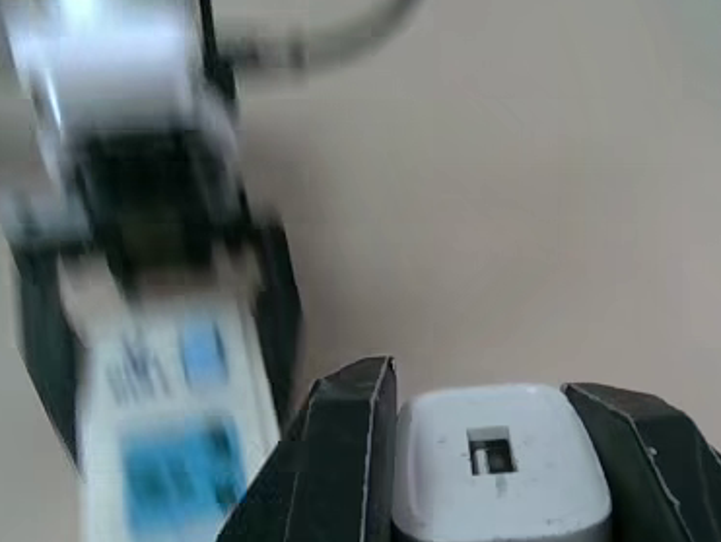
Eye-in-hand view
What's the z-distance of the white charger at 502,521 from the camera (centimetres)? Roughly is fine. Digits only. 7
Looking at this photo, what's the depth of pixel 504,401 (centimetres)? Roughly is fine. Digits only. 9
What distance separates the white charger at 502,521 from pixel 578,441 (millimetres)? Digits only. 15
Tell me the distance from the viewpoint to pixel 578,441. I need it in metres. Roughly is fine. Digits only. 0.08
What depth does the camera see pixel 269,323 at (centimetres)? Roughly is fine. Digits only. 26
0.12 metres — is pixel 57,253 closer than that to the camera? No
